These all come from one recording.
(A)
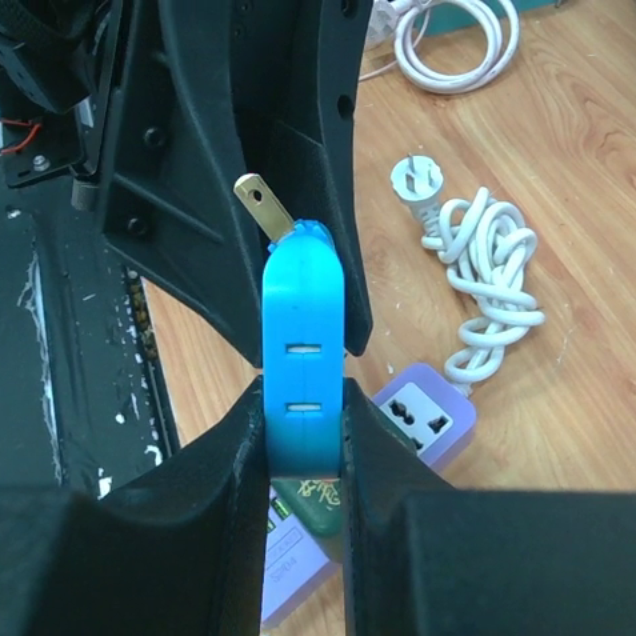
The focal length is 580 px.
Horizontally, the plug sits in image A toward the right.
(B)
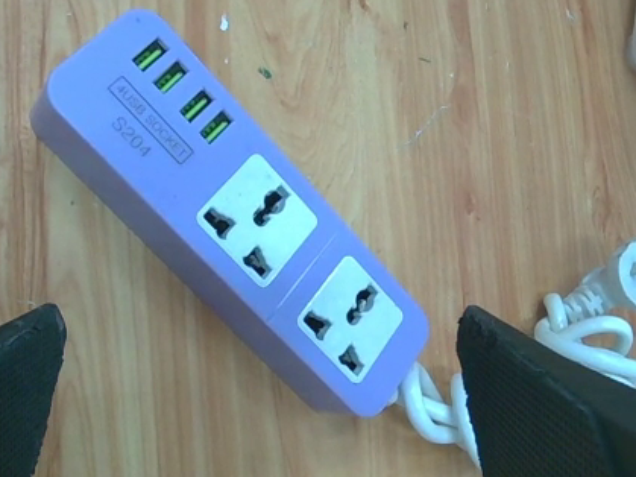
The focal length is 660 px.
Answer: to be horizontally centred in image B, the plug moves right.
